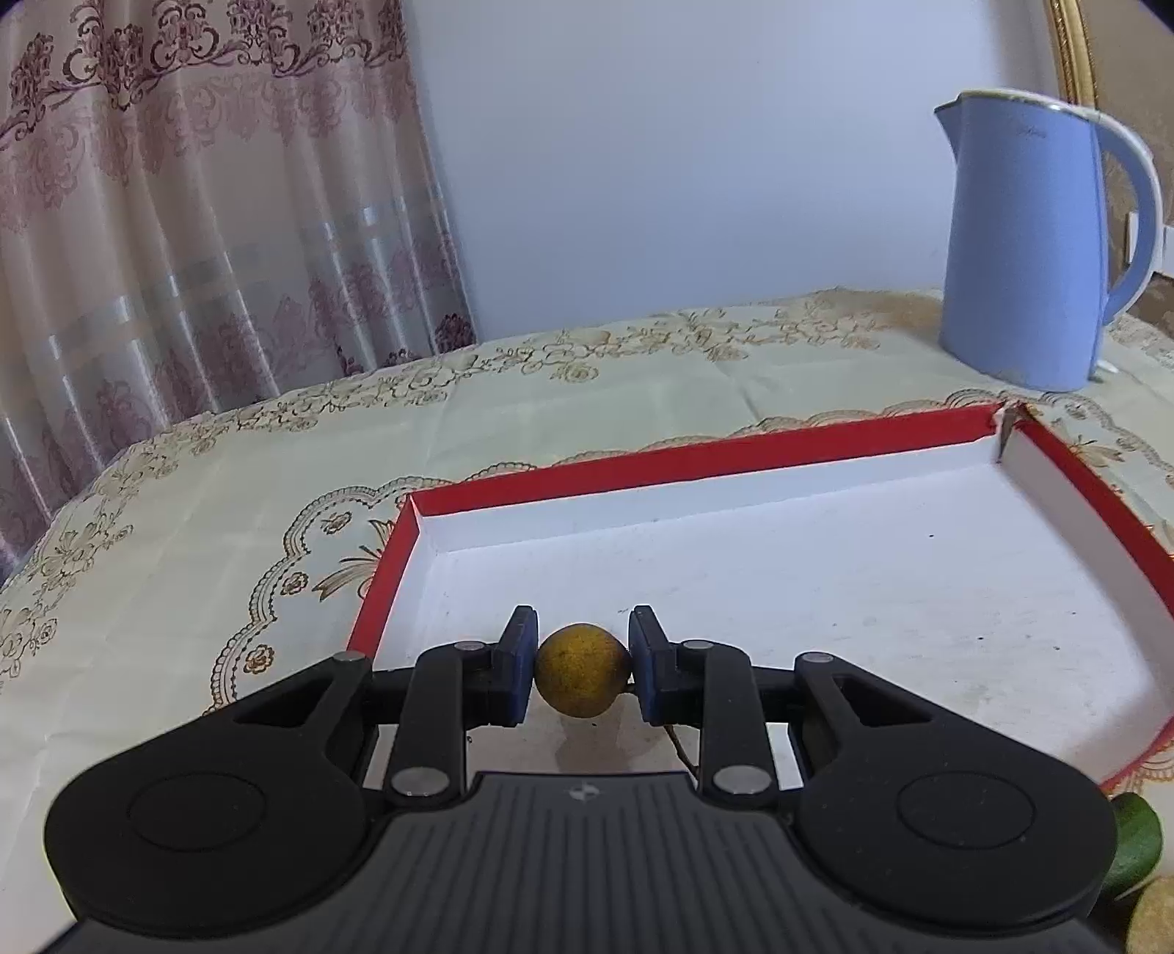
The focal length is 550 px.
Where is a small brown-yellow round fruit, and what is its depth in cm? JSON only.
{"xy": [580, 664], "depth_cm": 12.2}
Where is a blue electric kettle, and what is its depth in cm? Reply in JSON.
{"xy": [1029, 299], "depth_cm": 29.2}
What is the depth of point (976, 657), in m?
0.158
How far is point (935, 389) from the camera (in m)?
0.328
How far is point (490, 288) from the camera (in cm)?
118.9
